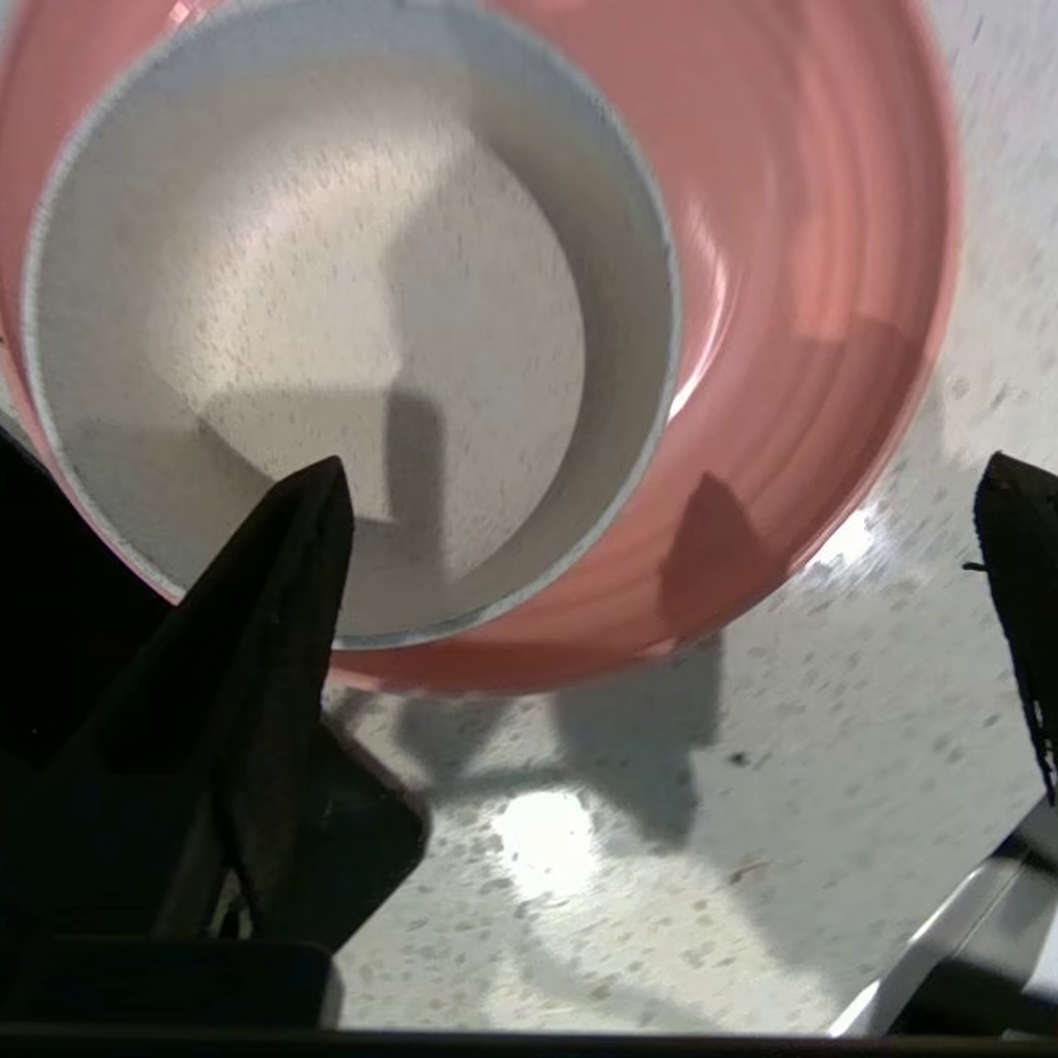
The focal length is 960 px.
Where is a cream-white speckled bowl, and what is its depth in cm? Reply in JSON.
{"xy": [351, 247], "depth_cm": 20.9}
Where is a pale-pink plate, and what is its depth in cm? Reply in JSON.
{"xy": [776, 93], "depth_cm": 20.1}
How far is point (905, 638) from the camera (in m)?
0.21
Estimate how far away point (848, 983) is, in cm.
22.2
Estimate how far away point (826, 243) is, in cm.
20.2
